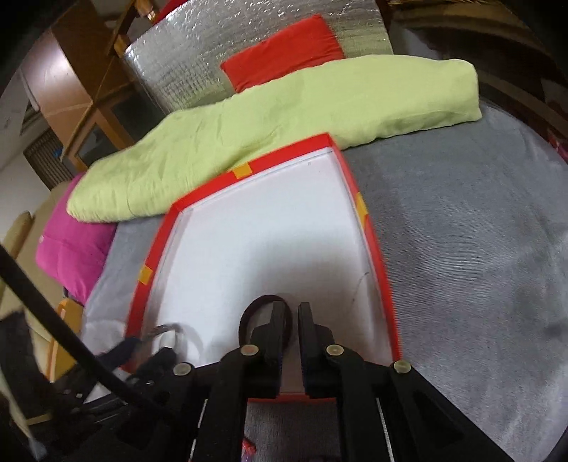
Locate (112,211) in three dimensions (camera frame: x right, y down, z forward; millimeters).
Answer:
(-364, -80, 338)

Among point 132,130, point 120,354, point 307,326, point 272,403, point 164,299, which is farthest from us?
point 132,130

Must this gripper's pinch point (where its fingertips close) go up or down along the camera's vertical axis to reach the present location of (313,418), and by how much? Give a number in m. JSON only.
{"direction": "down", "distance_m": 0.071}

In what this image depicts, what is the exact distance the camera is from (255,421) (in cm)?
11.9

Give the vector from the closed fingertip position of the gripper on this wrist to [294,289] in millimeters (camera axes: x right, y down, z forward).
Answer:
(4, -7, 38)

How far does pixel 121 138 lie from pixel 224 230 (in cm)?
80.7

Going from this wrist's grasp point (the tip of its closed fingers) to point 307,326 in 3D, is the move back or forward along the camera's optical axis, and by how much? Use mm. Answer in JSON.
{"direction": "back", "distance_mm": 33}

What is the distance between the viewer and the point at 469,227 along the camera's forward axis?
0.138 meters

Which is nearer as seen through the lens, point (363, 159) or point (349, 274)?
point (349, 274)

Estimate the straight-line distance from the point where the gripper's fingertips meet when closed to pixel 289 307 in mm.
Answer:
32

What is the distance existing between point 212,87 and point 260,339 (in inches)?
37.01

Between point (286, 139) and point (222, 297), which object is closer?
point (222, 297)

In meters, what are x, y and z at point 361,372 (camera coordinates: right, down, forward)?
(0.025, 0.042, 0.064)

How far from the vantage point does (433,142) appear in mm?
210

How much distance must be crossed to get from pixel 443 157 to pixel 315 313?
0.744 feet

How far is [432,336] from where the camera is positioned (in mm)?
110

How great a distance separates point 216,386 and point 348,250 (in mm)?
139

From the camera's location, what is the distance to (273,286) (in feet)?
0.578

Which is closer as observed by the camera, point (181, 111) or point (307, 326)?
point (307, 326)

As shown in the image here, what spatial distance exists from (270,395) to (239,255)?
0.159 meters

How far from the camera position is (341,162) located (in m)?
0.203

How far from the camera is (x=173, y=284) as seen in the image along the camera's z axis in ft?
0.767

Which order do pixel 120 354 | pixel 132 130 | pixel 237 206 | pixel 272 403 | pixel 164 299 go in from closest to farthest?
pixel 272 403 < pixel 120 354 < pixel 164 299 < pixel 237 206 < pixel 132 130

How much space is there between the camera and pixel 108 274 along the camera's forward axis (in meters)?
0.355

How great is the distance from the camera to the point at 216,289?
0.199m

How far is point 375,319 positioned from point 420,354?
0.040m

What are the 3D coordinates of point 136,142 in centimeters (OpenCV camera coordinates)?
(-63.2, -44.9, 66.3)
